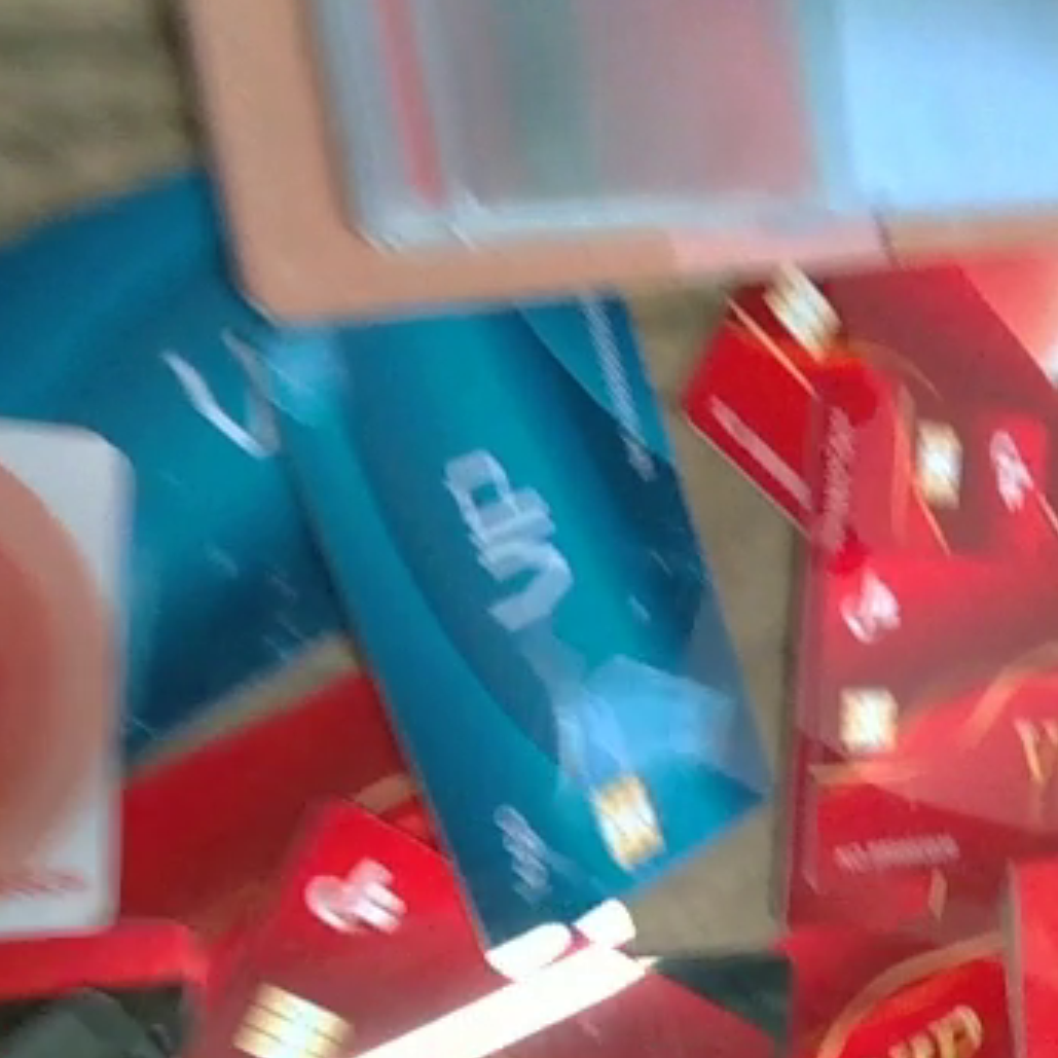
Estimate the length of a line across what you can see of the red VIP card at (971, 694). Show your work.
Physical span ~ 5.8 cm
Edges: (961, 898), (979, 559)
Span in the image = sqrt((979 - 961)**2 + (898 - 559)**2) = 339 px
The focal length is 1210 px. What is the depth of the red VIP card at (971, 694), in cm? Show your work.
Distance = focal length * physical span / span in the image = 1210 * 5.8 / 339 = 20.7 cm
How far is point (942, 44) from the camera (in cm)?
17.6
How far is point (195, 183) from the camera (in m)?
0.133
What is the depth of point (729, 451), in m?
0.176
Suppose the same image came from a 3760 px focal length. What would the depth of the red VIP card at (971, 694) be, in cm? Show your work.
Distance = focal length * physical span / span in the image = 3760 * 5.8 / 339 = 64.3 cm
